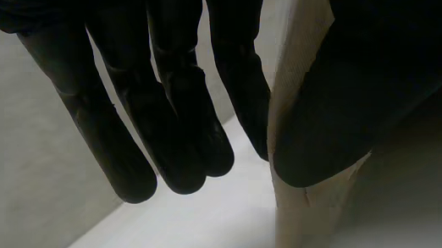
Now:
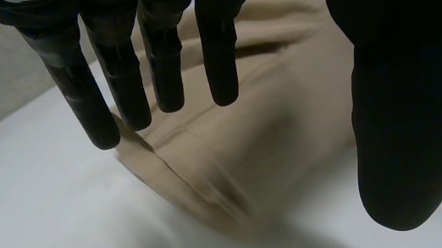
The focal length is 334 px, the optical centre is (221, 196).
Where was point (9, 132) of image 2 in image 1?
out of view
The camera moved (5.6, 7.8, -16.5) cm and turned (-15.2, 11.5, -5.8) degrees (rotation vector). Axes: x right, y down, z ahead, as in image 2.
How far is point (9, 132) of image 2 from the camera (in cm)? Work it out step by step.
Match in image 1: out of view, so can't triangulate
Depth ≈ 53.7 cm
